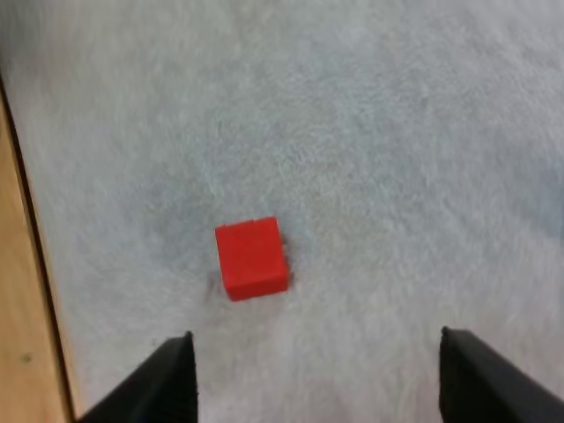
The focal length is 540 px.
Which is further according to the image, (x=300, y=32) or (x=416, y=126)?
(x=300, y=32)

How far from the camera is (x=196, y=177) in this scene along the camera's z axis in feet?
1.296

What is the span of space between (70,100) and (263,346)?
9.73 inches

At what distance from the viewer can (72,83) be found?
0.430 metres

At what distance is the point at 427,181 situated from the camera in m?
0.388

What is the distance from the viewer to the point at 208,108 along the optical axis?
41.7 cm

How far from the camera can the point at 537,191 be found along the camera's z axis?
1.256ft

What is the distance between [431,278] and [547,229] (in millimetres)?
89

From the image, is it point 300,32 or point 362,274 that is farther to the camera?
point 300,32

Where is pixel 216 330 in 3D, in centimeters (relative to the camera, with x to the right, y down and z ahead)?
(-4.7, 7.3, 35.3)

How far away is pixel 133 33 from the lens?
1.465ft

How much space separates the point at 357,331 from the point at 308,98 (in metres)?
0.183

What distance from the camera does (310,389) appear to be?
0.339m

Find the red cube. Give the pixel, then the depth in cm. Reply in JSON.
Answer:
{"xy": [252, 258], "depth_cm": 32.9}

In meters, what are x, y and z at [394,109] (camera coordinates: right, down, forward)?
(0.081, -0.084, 0.410)

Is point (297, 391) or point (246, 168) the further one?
point (246, 168)

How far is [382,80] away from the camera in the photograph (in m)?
0.420

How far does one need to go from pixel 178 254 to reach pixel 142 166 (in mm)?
76
